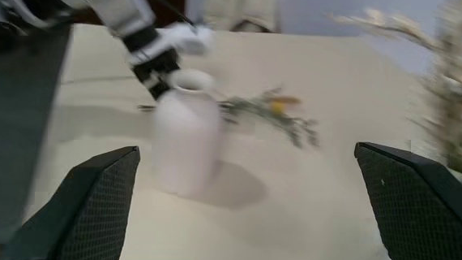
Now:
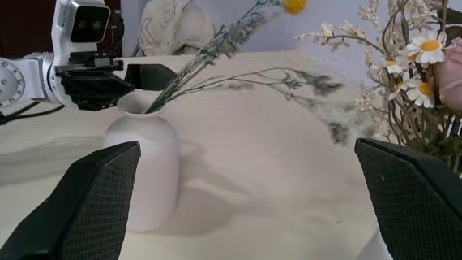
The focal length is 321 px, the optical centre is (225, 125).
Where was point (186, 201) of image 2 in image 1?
[221, 174]
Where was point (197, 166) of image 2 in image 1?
[237, 143]
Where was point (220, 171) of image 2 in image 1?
[258, 151]
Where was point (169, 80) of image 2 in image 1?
moved
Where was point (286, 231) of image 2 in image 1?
[312, 218]
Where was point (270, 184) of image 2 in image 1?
[305, 170]
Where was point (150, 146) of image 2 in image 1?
[193, 120]
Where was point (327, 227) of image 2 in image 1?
[354, 222]
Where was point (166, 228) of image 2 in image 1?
[200, 196]
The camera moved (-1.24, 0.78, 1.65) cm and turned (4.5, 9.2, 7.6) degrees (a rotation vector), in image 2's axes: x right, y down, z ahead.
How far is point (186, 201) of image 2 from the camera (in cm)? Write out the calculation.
Match in image 1: (221, 174)
Lens distortion: small
With the camera's turn undone = (221, 174) rotated by (-4.5, -9.2, -7.6) degrees = (177, 205)
Shift in x = 177 - 186 = -9 px, too small to triangulate
Estimated depth: about 40.1 cm
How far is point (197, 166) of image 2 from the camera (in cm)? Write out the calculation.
Match in image 1: (237, 143)
Lens distortion: small
With the camera's turn undone = (237, 143) rotated by (-4.5, -9.2, -7.6) degrees = (189, 170)
Shift in x = 189 - 197 = -8 px, too small to triangulate
Estimated depth: about 46.1 cm
